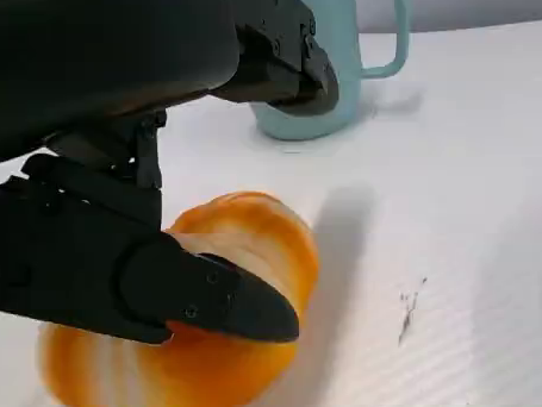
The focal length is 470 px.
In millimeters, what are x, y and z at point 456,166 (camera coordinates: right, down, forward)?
(94, -19, 242)

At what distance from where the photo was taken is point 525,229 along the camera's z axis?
19.3 centimetres

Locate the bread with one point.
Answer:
(195, 326)

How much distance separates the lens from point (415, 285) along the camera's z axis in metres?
0.18

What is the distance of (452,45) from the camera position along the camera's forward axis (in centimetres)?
38.1

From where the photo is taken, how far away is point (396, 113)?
30.5 cm

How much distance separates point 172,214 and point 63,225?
6.91 inches

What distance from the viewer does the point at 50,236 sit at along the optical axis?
3.39 inches

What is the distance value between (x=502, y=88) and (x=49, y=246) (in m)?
0.30

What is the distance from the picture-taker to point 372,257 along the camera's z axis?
198 mm

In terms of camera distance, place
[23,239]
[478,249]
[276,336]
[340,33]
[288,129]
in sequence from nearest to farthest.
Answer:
[23,239] → [276,336] → [478,249] → [340,33] → [288,129]

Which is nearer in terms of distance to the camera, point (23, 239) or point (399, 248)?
point (23, 239)

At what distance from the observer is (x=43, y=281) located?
86 mm

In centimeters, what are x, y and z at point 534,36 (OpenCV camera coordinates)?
(19.6, -12.6, 35.7)

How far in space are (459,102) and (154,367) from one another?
9.86 inches

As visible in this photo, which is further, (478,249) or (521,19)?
(521,19)

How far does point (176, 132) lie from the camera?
36.0 centimetres

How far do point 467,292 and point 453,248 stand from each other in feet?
0.08
